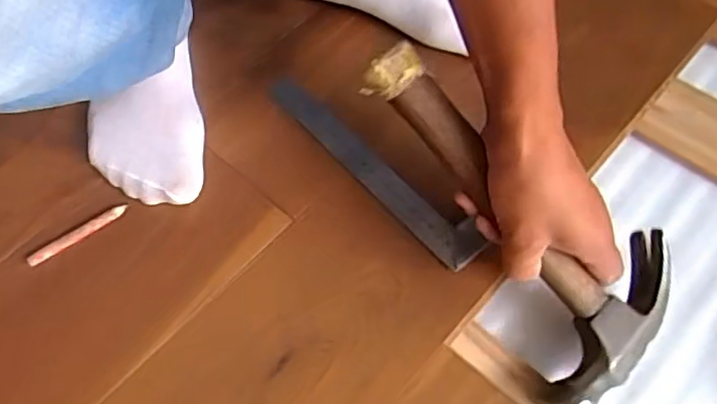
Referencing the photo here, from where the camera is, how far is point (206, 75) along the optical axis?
0.608 m

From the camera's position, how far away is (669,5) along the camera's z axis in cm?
65.7

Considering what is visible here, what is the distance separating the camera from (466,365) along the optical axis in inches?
18.17

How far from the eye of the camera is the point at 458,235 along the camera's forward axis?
51.3 cm

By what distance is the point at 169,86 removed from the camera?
529mm

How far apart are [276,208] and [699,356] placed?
340 mm

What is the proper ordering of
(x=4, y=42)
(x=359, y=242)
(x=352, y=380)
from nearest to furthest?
(x=4, y=42), (x=352, y=380), (x=359, y=242)

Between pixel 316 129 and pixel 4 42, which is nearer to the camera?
pixel 4 42

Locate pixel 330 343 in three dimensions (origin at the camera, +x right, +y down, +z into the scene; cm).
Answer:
(-2.3, 10.6, 47.1)

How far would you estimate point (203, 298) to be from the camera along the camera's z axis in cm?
48.5

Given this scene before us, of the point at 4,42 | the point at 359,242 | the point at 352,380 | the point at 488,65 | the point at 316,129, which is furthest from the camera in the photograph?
the point at 316,129

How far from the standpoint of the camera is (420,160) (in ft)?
1.761

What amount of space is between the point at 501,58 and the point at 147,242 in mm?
309

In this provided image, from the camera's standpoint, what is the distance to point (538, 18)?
0.387m

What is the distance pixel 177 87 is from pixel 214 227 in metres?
0.130

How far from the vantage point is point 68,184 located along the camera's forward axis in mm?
529

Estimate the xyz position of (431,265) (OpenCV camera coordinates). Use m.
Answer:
(0.055, 0.049, 0.501)

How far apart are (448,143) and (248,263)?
0.186m

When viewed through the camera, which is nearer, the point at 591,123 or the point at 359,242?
the point at 359,242

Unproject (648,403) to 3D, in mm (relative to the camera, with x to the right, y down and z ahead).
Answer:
(205, 144, 482)

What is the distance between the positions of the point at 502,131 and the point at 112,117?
32.5cm

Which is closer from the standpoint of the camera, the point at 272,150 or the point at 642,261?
the point at 642,261

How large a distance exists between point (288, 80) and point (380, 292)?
231 mm
